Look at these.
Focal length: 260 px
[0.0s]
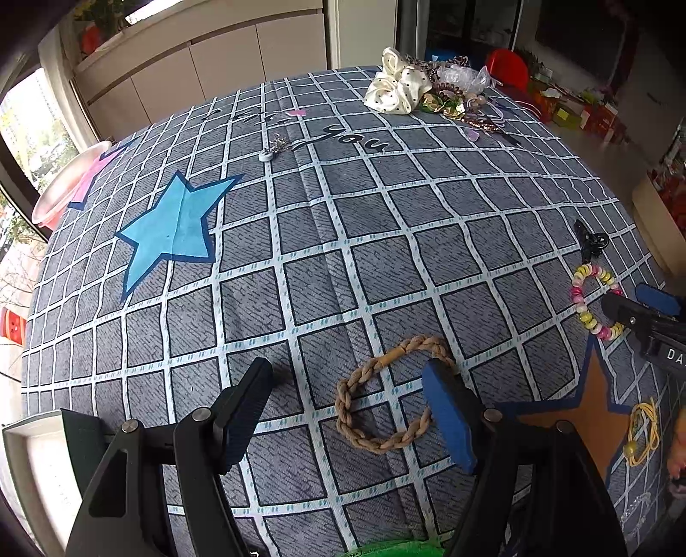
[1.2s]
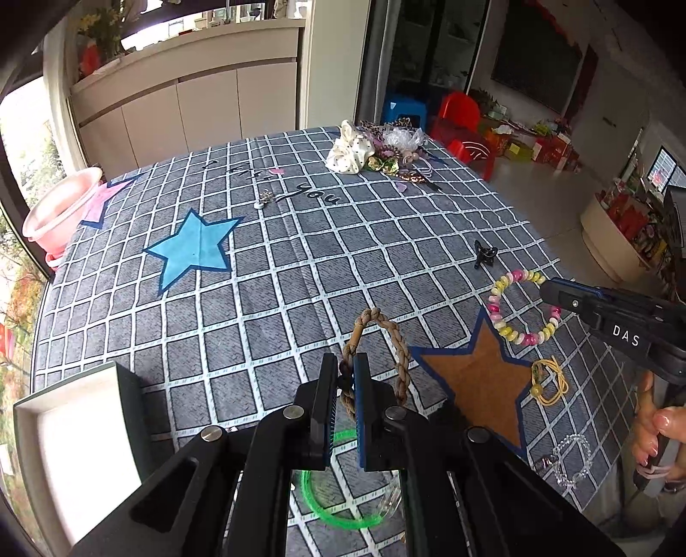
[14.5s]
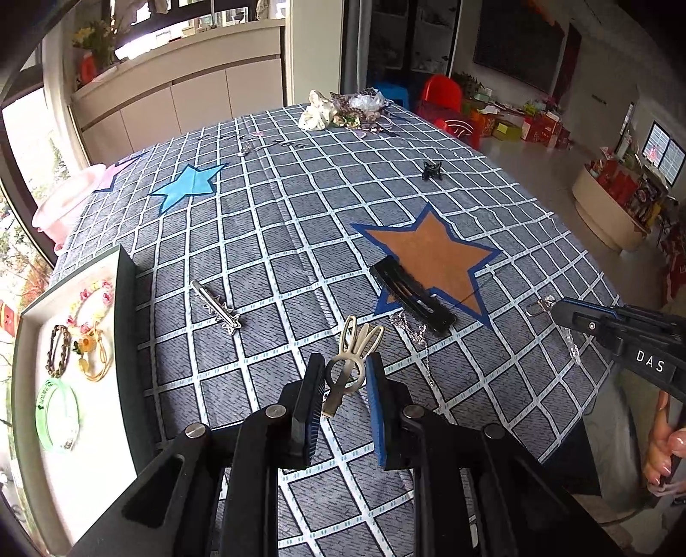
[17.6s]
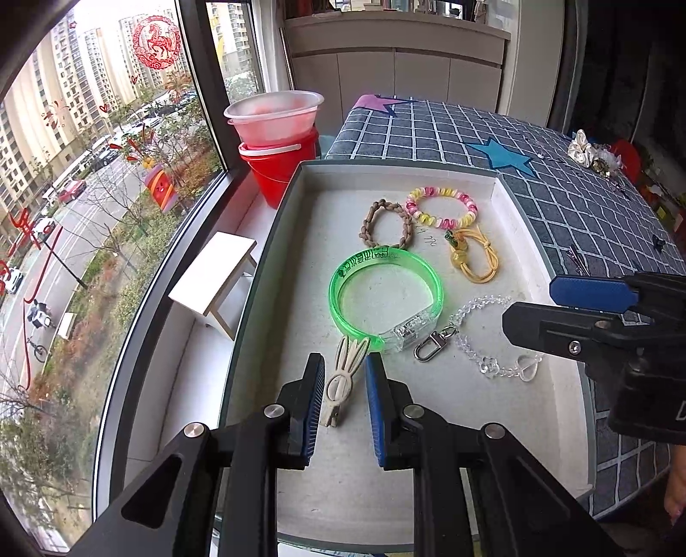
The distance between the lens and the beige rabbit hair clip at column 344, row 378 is 0.147 metres.
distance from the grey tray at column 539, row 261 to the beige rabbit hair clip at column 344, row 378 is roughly 0.170 metres
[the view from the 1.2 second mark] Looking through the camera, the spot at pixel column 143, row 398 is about 0.164 metres away.
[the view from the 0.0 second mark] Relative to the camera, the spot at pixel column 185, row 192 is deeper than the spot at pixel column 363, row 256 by 0.035 metres.
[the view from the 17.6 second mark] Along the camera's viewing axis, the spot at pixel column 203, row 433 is 0.063 metres out.
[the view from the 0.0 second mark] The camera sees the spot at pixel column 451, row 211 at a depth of 0.167 metres.
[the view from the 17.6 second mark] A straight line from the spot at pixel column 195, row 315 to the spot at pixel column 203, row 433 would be 0.917 metres long.
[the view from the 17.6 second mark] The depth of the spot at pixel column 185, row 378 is 0.722 metres.
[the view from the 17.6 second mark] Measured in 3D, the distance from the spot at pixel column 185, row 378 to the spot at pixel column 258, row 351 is 0.780 metres.
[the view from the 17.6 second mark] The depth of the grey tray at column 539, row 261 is 0.166 metres.
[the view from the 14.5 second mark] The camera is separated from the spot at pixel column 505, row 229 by 0.279 metres.
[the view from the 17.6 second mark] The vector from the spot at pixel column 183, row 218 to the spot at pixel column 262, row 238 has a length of 0.348 metres.
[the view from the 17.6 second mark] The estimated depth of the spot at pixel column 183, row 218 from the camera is 0.836 metres.
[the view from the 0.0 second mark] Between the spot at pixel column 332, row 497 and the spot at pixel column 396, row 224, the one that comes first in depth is the spot at pixel column 332, row 497.
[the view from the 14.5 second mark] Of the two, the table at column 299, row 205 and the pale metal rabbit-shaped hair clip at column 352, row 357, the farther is the table.
